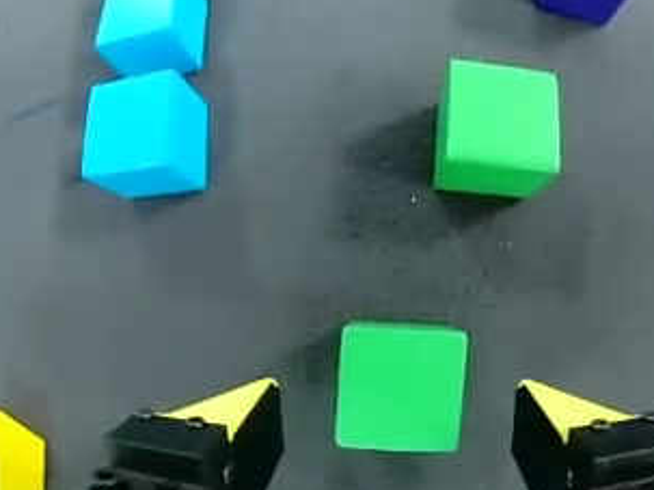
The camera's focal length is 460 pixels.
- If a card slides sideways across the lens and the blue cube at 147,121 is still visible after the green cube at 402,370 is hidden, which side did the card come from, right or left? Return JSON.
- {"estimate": "right"}
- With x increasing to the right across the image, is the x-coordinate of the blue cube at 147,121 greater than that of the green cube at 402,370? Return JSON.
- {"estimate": "no"}
